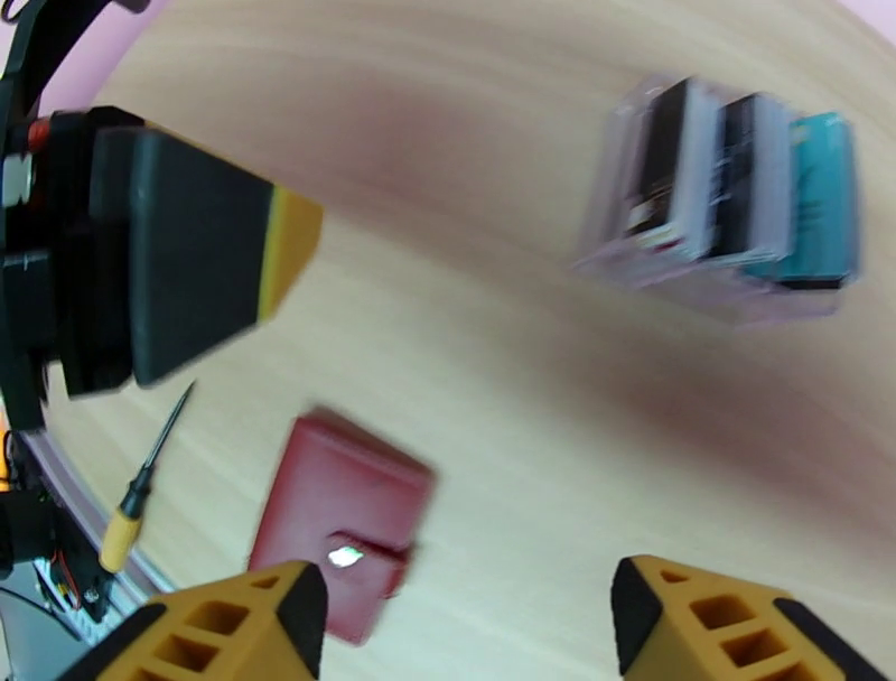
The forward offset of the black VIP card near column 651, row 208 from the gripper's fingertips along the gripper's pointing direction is 13.1cm.
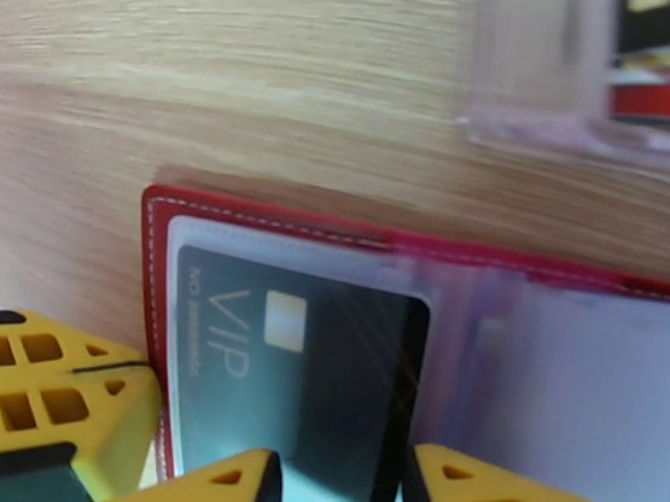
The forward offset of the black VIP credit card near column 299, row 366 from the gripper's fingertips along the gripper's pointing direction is 1.6cm.
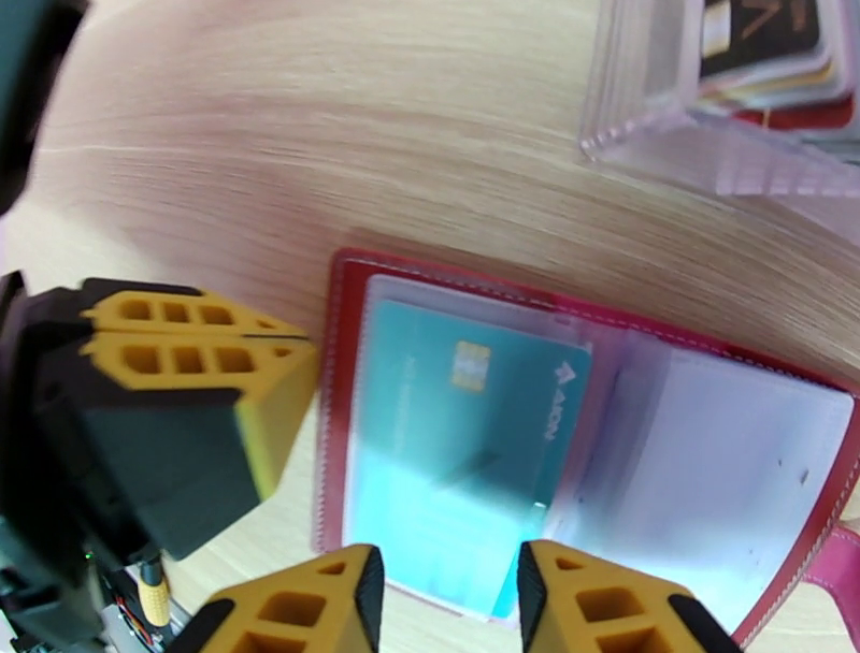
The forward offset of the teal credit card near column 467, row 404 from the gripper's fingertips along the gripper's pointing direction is 3.0cm.
